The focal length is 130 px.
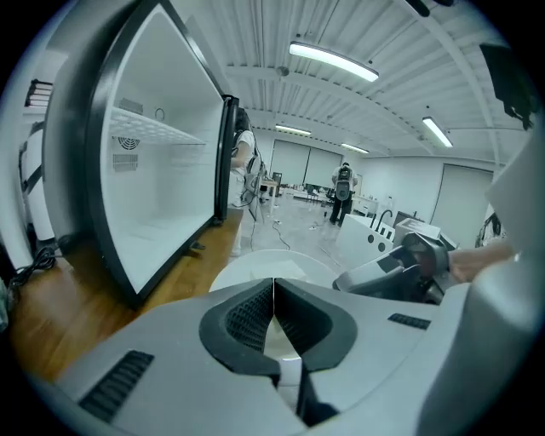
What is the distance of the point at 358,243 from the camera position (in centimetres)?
206.3

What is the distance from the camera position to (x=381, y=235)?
1.600 m

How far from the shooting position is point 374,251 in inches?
65.82

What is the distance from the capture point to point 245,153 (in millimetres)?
1184

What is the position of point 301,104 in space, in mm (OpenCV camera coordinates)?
(900, -3953, 3510)

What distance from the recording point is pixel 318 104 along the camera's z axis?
3303 millimetres

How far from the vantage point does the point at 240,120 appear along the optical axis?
3.880 feet

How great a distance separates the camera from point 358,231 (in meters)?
2.116

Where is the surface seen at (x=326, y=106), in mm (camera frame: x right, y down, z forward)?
(1722, -3740, 3303)

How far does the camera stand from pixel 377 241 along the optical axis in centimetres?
163.9

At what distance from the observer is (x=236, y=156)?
1161 mm
